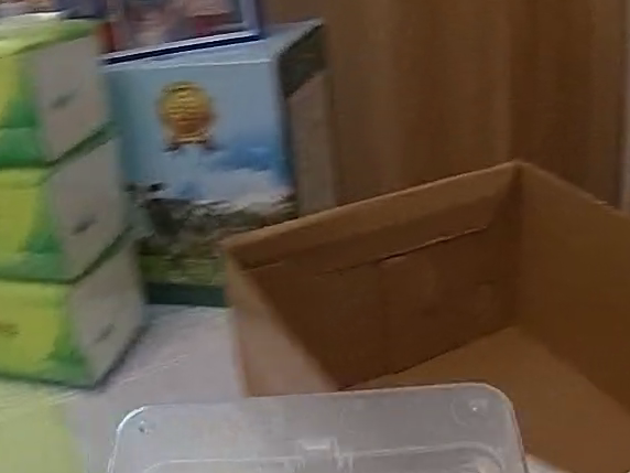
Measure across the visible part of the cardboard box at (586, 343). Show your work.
Actual size ≈ 15.4 cm
Edges: (549, 461), (627, 216)
Size in pixels = √((627 − 549)² + (461 − 216)²) = 257 px
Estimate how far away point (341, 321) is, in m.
0.525
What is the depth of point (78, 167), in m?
0.533
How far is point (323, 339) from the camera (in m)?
0.526
